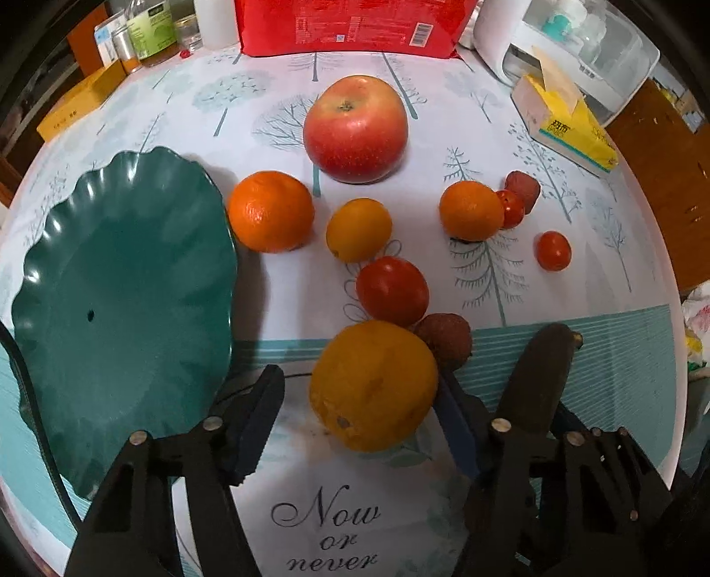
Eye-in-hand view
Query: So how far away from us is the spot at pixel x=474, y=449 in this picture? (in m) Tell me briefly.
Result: 0.066 metres from the camera.
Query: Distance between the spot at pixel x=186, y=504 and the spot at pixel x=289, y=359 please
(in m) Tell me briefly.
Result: Estimated: 0.115 metres.
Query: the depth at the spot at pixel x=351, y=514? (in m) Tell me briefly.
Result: Roughly 0.114 metres.
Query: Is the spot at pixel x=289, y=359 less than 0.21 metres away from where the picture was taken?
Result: Yes.
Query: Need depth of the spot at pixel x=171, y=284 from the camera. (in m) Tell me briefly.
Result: 0.130 metres.
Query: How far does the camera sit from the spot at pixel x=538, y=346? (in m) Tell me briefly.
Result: About 0.130 metres from the camera.
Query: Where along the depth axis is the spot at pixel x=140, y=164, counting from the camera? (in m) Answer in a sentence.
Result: It's about 0.131 metres away.
